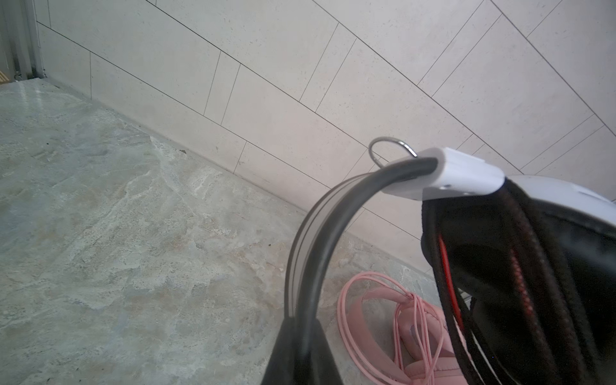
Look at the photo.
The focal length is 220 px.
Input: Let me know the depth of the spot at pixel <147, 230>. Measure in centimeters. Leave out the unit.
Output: 30.6
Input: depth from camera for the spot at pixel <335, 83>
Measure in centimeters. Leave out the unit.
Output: 40.3
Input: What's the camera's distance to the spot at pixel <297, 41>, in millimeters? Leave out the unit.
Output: 370
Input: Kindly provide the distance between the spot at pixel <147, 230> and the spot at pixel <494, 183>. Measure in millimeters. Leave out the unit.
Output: 369
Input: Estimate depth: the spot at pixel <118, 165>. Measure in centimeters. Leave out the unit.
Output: 35.1
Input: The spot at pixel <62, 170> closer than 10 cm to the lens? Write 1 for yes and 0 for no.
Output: 0
